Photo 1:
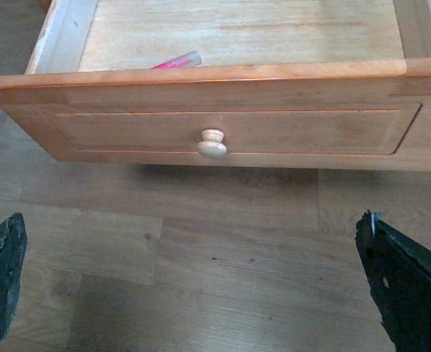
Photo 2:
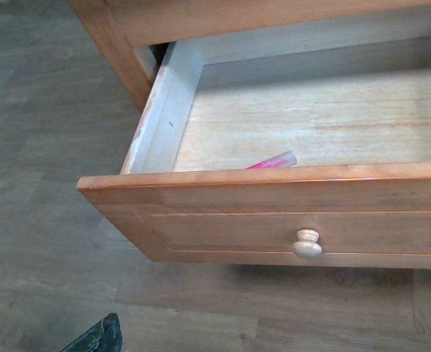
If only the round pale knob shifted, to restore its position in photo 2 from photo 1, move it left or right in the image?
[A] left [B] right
[B]
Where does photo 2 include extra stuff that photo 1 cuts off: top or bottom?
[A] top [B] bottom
[A]
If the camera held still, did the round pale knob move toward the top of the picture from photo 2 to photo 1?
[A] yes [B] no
[A]
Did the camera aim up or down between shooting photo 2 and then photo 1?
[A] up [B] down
[B]
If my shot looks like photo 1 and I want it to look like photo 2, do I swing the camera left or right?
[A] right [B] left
[B]
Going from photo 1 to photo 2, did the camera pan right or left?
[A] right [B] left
[B]
